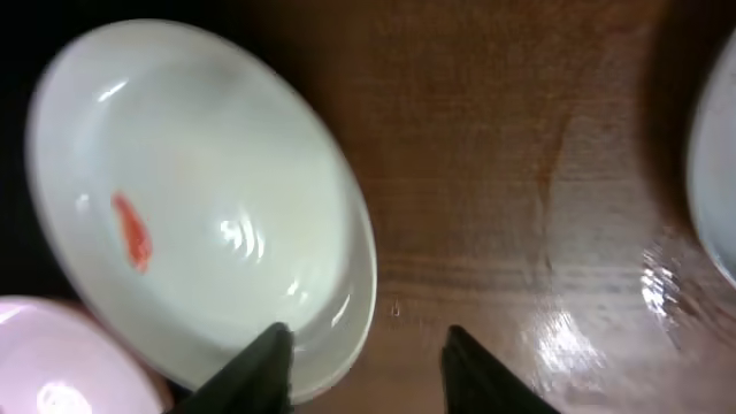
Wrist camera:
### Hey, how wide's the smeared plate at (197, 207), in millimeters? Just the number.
182

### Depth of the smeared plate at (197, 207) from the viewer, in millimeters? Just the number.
196

